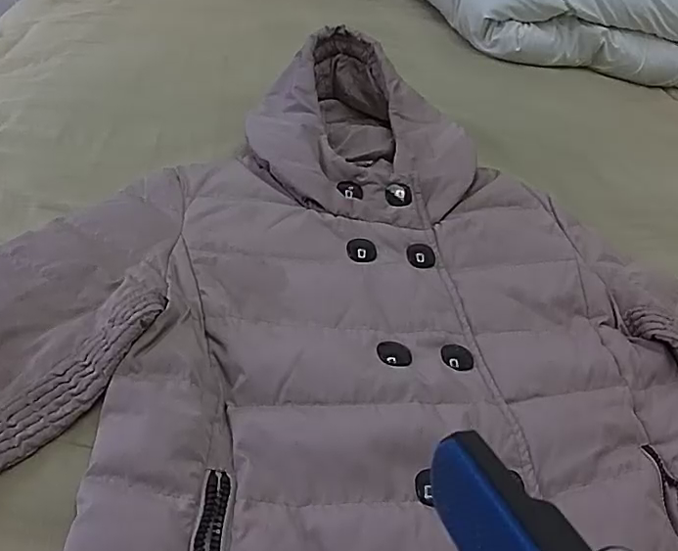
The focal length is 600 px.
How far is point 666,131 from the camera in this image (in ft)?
3.27

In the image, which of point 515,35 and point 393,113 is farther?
point 515,35

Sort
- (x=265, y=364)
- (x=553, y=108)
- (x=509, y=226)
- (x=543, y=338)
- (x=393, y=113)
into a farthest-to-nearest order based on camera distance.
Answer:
(x=553, y=108), (x=393, y=113), (x=509, y=226), (x=543, y=338), (x=265, y=364)

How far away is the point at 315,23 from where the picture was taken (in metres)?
1.15

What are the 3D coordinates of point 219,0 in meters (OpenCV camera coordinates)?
(-0.243, -0.618, 1.231)

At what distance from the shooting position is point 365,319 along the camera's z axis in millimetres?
468

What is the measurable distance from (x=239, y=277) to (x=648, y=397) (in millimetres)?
356

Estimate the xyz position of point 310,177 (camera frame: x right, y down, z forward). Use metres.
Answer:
(-0.026, -0.094, 0.578)

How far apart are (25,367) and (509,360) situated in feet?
1.18

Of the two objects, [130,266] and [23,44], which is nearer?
[130,266]

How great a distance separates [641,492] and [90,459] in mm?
372

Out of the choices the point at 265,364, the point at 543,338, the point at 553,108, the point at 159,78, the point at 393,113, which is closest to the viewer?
the point at 265,364

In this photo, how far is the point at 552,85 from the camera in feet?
3.53

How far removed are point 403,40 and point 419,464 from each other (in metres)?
0.98

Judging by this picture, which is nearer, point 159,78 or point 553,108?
point 159,78

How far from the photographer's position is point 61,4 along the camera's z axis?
3.696ft

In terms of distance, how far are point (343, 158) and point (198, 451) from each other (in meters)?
0.41

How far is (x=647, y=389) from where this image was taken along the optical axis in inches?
17.92

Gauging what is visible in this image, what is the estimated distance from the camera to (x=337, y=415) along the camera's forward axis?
0.38 m

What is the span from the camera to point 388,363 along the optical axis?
433 mm

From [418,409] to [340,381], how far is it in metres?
0.06

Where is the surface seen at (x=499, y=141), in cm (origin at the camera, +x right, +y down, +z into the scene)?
(23.3, -18.3, 81.6)

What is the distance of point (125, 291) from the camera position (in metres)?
0.42
